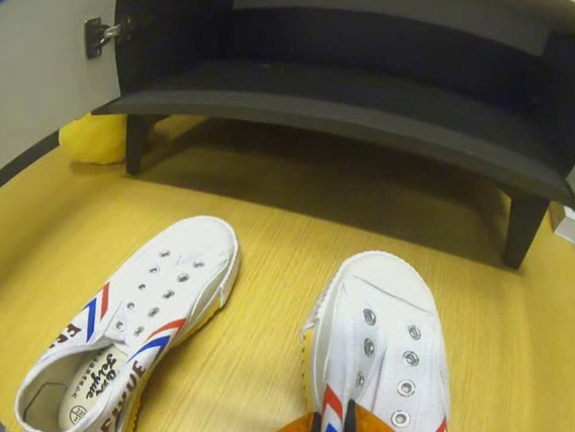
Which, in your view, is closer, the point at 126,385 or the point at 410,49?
the point at 126,385

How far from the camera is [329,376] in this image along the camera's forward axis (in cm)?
12.4

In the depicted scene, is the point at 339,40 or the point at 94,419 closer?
the point at 94,419

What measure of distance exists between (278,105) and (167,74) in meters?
0.23

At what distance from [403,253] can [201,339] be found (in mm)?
190

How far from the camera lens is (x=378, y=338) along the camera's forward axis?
0.15 m

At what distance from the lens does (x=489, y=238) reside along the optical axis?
0.975 feet

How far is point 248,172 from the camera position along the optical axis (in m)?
0.37

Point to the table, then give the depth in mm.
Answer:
(250, 213), 310 mm

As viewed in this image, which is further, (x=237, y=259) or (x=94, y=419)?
(x=237, y=259)

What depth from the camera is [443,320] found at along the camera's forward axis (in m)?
0.22

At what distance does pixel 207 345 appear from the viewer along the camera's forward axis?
198 millimetres

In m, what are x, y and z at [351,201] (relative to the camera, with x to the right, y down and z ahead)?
(0.065, -0.018, 0.330)

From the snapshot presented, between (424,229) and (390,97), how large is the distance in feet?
0.51

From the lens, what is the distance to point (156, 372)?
0.18 metres

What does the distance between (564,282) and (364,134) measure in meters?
0.28

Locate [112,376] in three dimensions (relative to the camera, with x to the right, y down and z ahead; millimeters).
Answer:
(-111, 100, 150)

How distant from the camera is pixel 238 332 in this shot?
0.21m
